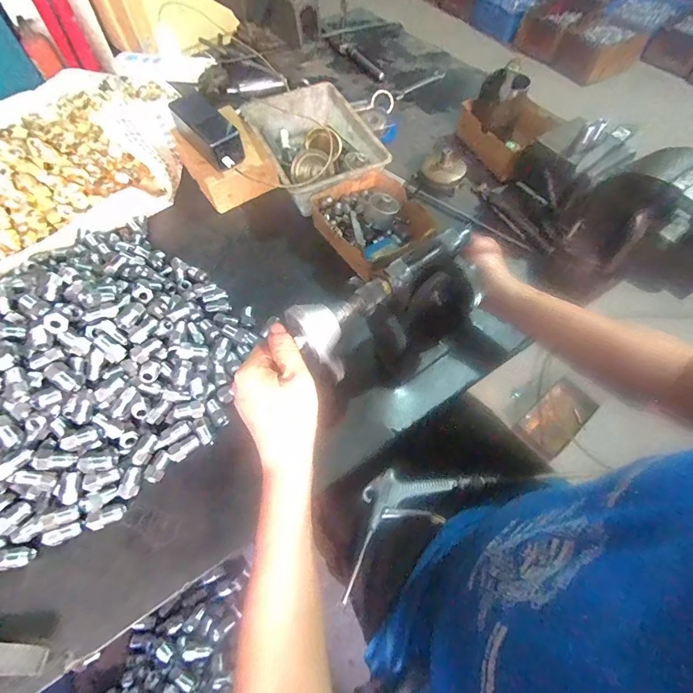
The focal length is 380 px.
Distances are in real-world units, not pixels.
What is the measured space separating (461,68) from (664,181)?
606 millimetres

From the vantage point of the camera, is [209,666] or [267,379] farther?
[209,666]

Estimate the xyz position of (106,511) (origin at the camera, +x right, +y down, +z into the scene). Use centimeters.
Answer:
(-25.1, 17.2, 40.0)

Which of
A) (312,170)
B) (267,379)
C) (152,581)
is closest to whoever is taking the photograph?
(267,379)

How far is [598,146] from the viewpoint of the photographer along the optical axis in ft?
1.740

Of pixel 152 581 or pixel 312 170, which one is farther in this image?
pixel 312 170

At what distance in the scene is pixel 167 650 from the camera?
0.499 meters

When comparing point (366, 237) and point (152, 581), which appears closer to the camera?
point (152, 581)

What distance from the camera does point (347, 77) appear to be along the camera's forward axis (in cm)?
85.9

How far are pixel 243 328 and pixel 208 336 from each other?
0.044 metres

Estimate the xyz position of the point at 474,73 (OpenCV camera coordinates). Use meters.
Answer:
(0.285, -0.607, 0.851)

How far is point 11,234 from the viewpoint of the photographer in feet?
1.851

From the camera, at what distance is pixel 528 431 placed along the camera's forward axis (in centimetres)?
109.5

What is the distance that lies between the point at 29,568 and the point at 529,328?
0.599 meters

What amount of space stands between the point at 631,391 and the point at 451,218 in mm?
373

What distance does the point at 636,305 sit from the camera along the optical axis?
1.914ft

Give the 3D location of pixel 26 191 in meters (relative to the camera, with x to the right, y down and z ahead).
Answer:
(-0.483, -0.234, 0.579)

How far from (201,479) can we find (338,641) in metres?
0.695

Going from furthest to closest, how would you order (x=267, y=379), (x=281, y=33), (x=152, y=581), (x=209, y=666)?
(x=281, y=33)
(x=209, y=666)
(x=152, y=581)
(x=267, y=379)

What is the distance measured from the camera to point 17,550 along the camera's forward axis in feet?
1.250

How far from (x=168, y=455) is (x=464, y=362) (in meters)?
0.373

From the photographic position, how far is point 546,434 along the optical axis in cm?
108.6

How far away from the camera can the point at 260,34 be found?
845mm
